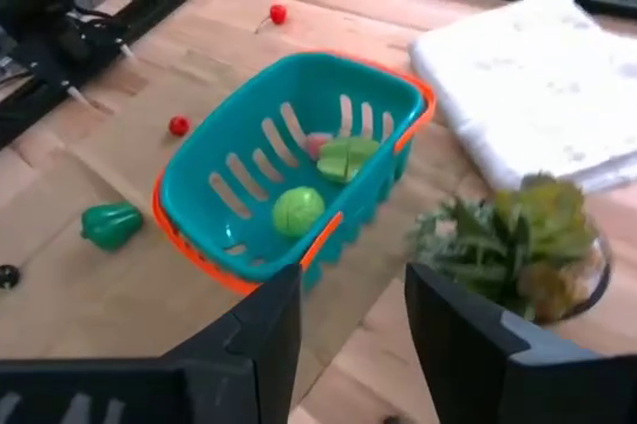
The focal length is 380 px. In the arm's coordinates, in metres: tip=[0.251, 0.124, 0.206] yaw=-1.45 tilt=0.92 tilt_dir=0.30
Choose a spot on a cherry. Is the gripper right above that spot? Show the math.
Cherry: at (178, 123)
Spot straight below the gripper: (402, 380)
Gap right in the image ≈ -0.253 m
Gap up in the image ≈ 0.308 m
Image right, in the arm's axes = (cos(yaw), sin(yaw)) = (cos(-1.45), sin(-1.45)) = (0.121, -0.993)
Image up, in the arm's axes = (-sin(yaw), cos(yaw)) = (0.993, 0.121)
Move = gap right * image right + gap up * image up = -0.253 * (0.121, -0.993) + 0.308 * (0.993, 0.121) = (0.275, 0.288) m
Goal = tip + move = (0.251, 0.124) + (0.275, 0.288) = (0.526, 0.412) m
Length of the move = sqrt(0.275^2 + 0.288^2) = 0.398 m
Lined up (within 0.02 m)? 0.398 >= 0.02, so no
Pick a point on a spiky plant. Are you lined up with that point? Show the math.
Spiky plant: at (506, 243)
Spot straight below the gripper: (402, 380)
Gap right in the image ≈ 0.074 m
Gap up in the image ≈ 0.066 m
Image right, in the arm's axes = (cos(yaw), sin(yaw)) = (cos(-1.45), sin(-1.45)) = (0.121, -0.993)
Image up, in the arm's axes = (-sin(yaw), cos(yaw)) = (0.993, 0.121)
Move = gap right * image right + gap up * image up = 0.074 * (0.121, -0.993) + 0.066 * (0.993, 0.121) = (0.074, -0.065) m
Goal = tip + move = (0.251, 0.124) + (0.074, -0.065) = (0.325, 0.059) m
Length of the move = sqrt(0.074^2 + (-0.065)^2) = 0.098 m
Lined up (within 0.02 m)? 0.098 >= 0.02, so no
